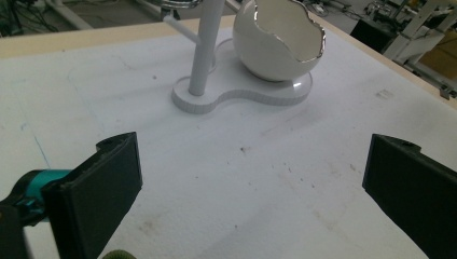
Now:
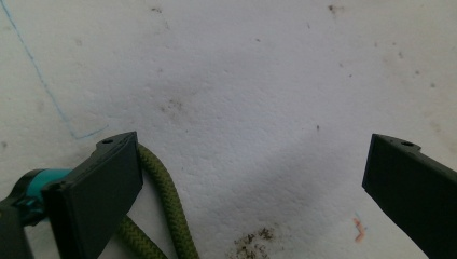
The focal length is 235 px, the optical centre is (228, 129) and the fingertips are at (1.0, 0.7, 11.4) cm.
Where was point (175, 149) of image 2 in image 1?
[148, 253]
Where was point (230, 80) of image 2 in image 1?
[180, 204]
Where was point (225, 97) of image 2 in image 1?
[178, 215]
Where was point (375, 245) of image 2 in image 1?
out of view
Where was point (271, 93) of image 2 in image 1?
[205, 209]
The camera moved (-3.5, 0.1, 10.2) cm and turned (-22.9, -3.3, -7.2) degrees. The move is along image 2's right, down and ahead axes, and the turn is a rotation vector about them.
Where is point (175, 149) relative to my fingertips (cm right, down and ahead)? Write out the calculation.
Match in image 1: (148, 253)
Lens distortion: small, but the parallax is too slight for a reliable depth
Depth by eye ≈ 10.6 cm
Right of the camera = (x - centre x) · depth / focal length = (175 - 228) · 10.6 / 235 = -2.4 cm
Down from the camera = (y - centre y) · depth / focal length = (149 - 129) · 10.6 / 235 = 0.9 cm
From the fingertips = (right, down, depth) - fingertips = (-2.4, 0.9, 10.6) - (1.0, 0.7, 11.4) = (-3.4, 0.2, -0.8) cm
Is that point where the fingertips would close? maybe
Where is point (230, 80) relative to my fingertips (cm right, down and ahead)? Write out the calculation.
Match in image 1: (180, 204)
Lens distortion: small
Corrected for the turn = (180, 204) rotated by (22.9, 3.3, 7.2) degrees = (193, 102)
Shift in x = 193 - 230 = -37 px
Pixels from centre = 193 - 228 = -35 px
Depth = (focal length · move right - pixels from centre · move ahead) / shift = (235 · (-3.5) - (-35) · 10.2) / (-37) = (-822.5 - (-357)) / (-37) = -465.5 / (-37) = 12.6 cm
Right of the camera = (x - centre x) · depth / focal length = (230 - 228) · 12.6 / 235 = 0.1 cm
Down from the camera = (y - centre y) · depth / focal length = (80 - 129) · 12.6 / 235 = -2.6 cm
From the fingertips = (right, down, depth) - fingertips = (0.1, -2.6, 12.6) - (1.0, 0.7, 11.4) = (-0.9, -3.3, 1.2) cm
Is that point where the fingertips would close? no
